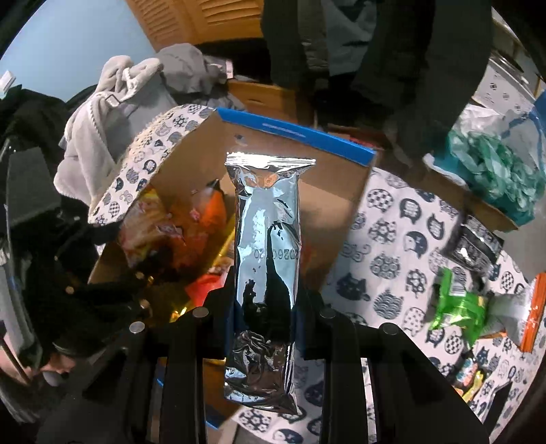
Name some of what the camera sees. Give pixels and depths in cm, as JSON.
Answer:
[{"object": "silver foil pouch", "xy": [268, 246], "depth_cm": 9.5}]

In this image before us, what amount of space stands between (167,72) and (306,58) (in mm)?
469

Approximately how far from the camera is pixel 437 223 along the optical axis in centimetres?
22.4

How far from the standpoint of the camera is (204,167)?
303mm

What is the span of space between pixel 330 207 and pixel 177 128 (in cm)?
38.9

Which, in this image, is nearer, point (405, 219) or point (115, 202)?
point (405, 219)

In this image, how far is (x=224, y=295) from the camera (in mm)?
93

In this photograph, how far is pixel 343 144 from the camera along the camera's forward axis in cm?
19.8

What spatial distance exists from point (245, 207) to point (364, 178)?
0.181 m

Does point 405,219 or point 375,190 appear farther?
point 375,190

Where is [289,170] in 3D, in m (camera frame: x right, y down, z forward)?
(0.013, -0.025, 0.103)

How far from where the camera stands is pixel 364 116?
2.035 ft

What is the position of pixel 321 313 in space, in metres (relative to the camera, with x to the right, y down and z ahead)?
(0.023, 0.038, 0.079)

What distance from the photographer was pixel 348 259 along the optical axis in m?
0.256

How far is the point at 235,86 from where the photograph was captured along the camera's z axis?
2.449 ft

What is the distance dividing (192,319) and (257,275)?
35 mm

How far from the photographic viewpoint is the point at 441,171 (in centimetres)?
30.9

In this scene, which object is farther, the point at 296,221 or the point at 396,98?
the point at 396,98
